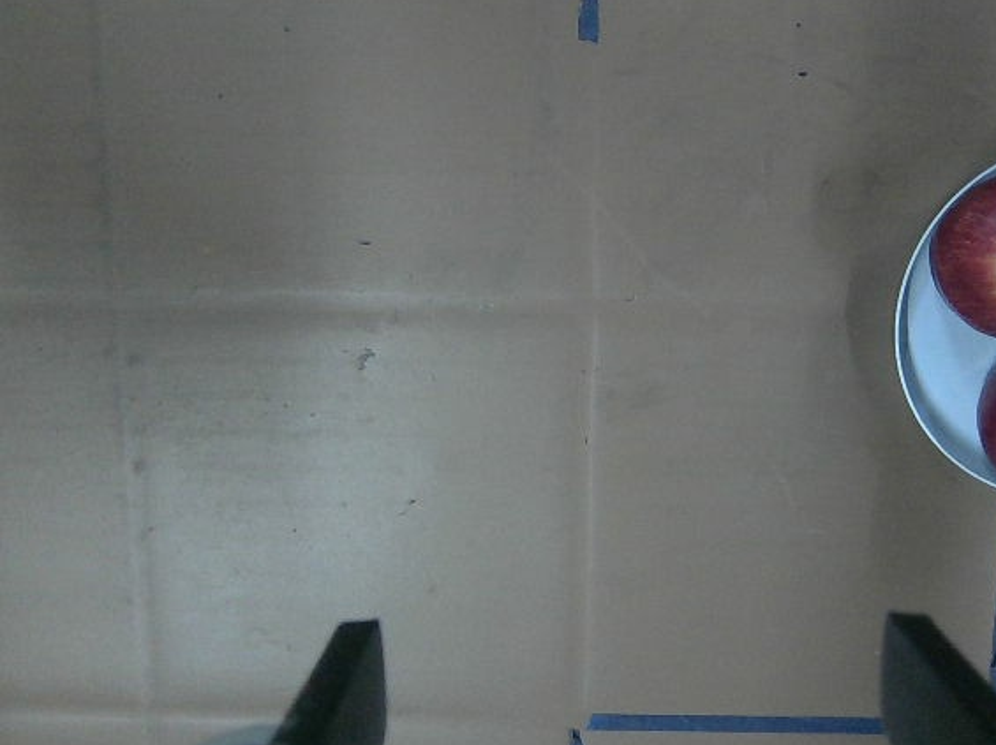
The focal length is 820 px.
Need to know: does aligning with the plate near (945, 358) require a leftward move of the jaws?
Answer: no
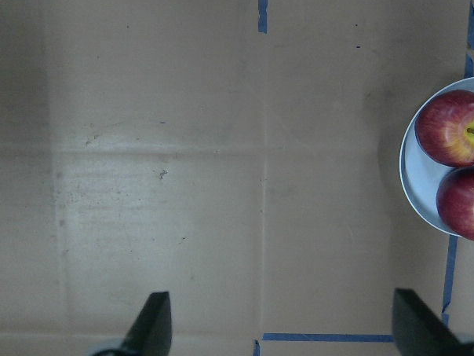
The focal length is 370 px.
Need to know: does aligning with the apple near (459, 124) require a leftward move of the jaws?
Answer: no
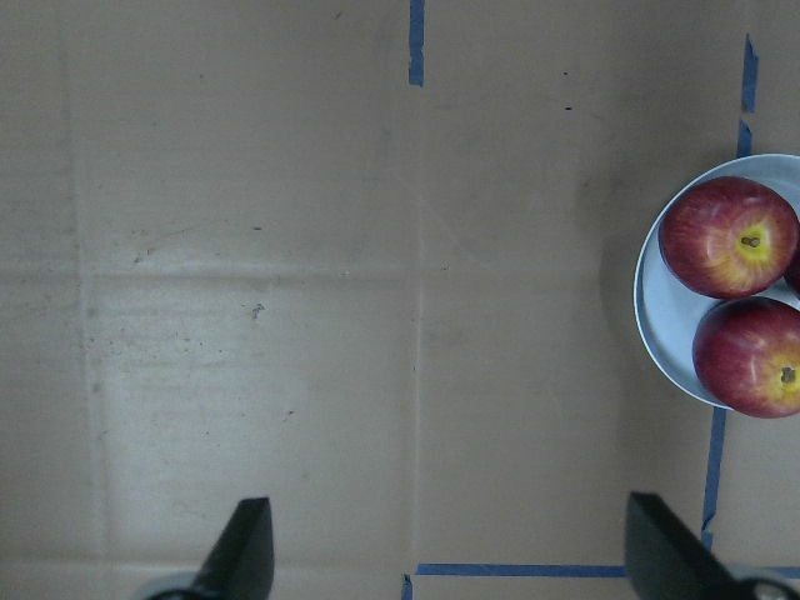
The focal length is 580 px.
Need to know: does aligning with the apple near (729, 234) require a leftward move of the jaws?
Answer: no
